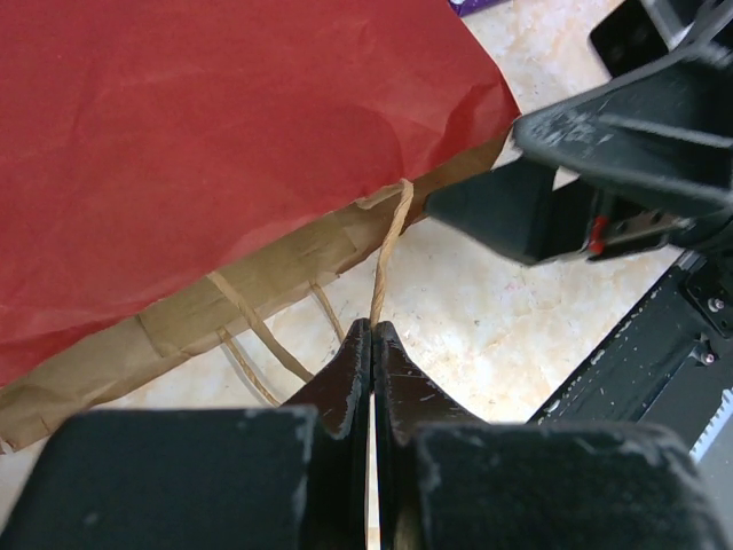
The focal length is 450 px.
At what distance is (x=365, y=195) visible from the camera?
0.662 feet

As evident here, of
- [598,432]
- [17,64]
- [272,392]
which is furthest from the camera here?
[272,392]

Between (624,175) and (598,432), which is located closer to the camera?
(598,432)

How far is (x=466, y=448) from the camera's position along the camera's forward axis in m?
0.032

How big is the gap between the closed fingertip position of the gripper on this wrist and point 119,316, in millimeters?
97

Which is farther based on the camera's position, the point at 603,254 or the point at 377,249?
the point at 377,249

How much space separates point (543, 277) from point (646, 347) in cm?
11.7

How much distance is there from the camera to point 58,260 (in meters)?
0.160

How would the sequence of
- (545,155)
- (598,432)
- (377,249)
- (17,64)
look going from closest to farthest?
1. (598,432)
2. (545,155)
3. (17,64)
4. (377,249)

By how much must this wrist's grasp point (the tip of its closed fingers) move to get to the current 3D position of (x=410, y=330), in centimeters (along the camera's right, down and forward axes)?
(2.8, 2.2, 19.1)

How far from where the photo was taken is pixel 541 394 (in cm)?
35.9

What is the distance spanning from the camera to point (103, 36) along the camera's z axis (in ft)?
0.608

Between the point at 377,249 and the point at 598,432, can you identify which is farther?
the point at 377,249

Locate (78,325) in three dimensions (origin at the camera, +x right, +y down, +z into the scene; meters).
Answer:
(-0.106, 0.018, 0.159)

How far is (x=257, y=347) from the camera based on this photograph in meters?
0.305

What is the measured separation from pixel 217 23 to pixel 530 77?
13.24 inches

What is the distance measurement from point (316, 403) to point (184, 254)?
0.382 ft

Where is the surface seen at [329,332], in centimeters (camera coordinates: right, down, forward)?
(-3.1, 4.1, 32.2)

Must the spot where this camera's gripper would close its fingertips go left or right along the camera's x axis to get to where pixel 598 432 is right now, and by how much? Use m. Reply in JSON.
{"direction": "right", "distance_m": 0.016}

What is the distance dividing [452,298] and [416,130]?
0.168 meters

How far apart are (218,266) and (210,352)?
0.449 feet

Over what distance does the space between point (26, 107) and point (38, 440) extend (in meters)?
0.193

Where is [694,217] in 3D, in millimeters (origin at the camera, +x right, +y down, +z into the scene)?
(120, -22, 164)

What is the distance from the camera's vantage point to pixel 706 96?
167mm

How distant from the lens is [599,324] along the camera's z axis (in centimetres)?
39.2

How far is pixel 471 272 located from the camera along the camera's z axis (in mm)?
367

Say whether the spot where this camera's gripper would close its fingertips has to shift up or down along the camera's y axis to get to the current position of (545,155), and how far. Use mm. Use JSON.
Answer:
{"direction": "up", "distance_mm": 61}
